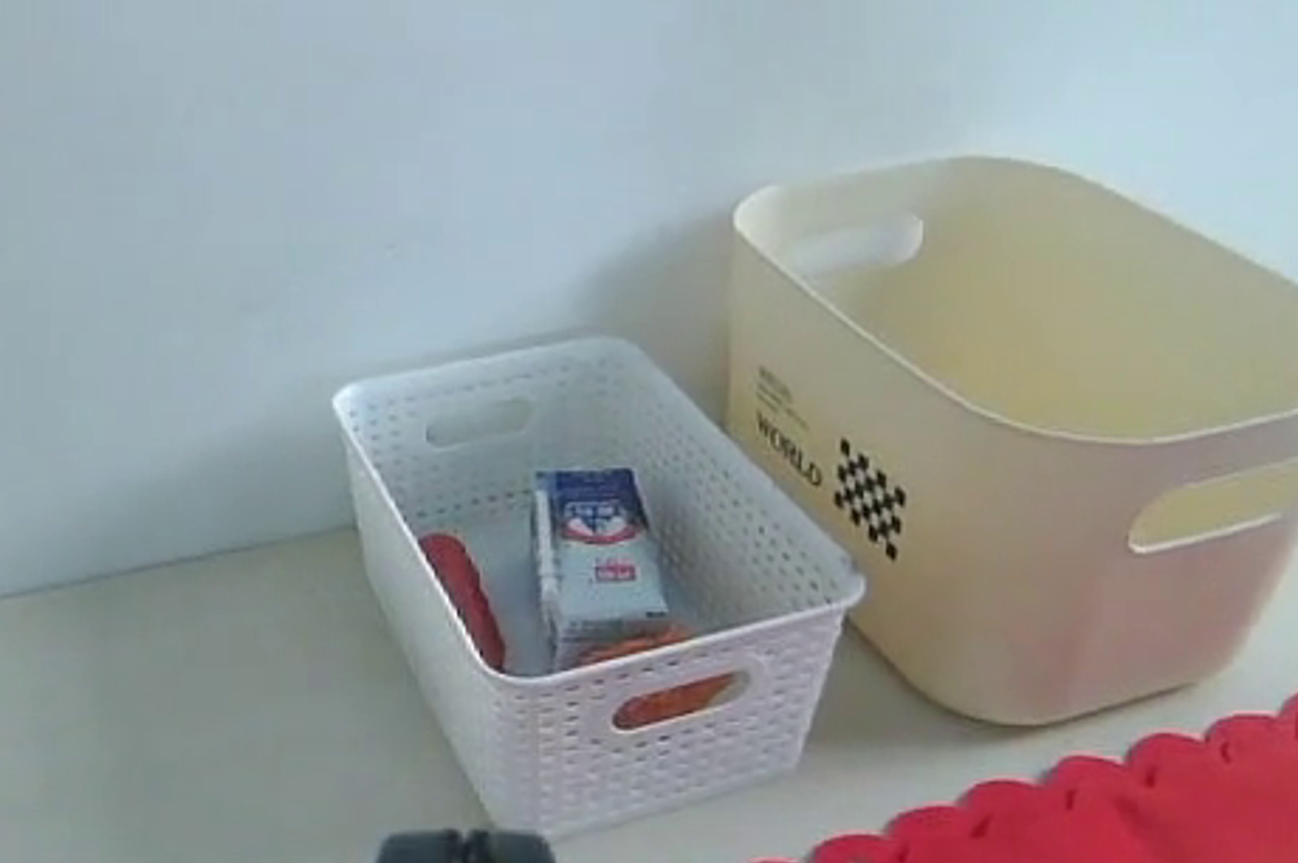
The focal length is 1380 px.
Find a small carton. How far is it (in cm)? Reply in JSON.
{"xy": [593, 542], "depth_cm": 57.8}
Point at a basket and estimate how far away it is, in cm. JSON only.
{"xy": [450, 444], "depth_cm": 64.0}
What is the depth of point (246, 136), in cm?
54.8
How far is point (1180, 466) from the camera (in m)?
0.470
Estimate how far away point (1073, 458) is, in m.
0.467
